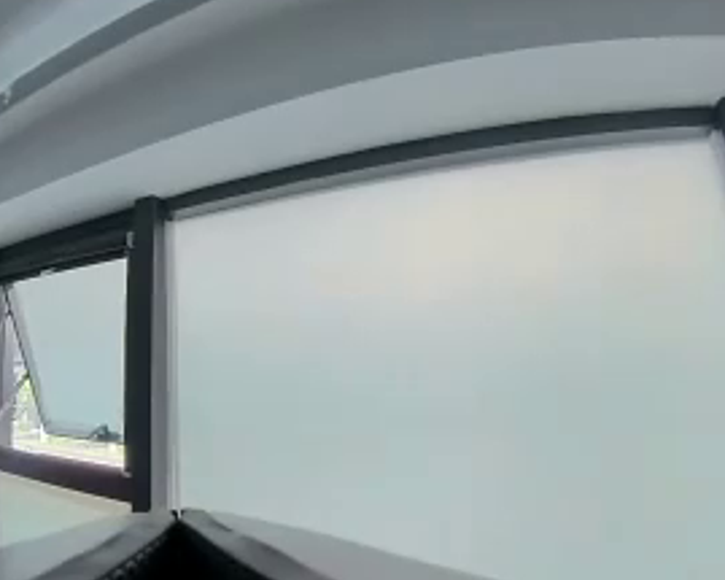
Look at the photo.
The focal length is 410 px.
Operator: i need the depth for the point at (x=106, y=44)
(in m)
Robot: 0.734 m
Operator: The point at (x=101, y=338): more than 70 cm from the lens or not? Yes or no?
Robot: yes
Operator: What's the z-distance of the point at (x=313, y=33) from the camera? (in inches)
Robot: 31.3 in
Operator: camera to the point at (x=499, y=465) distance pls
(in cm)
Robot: 95.6 cm
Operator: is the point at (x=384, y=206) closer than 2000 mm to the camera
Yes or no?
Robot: yes
